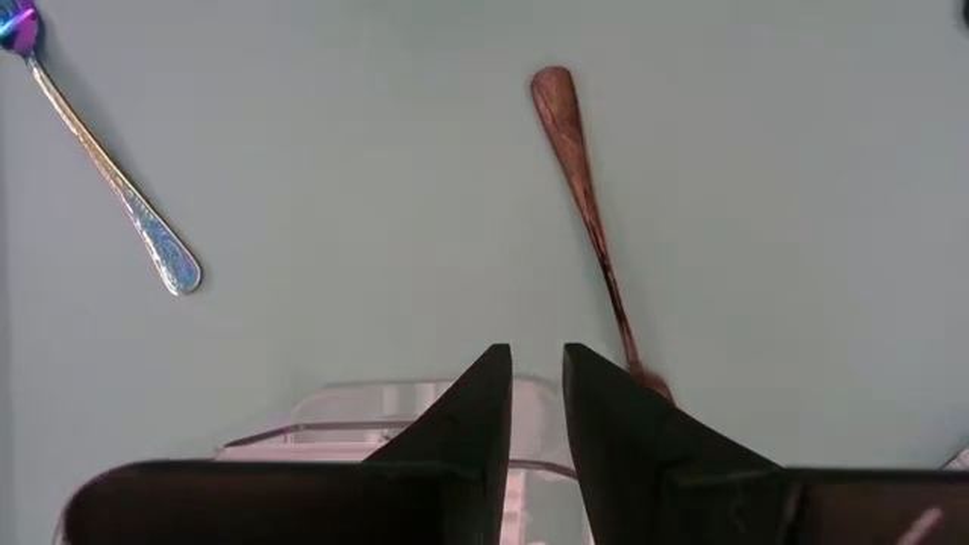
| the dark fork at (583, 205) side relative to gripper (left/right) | Right |
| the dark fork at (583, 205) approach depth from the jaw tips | 117 millimetres |
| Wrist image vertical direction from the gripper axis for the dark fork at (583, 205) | Up |
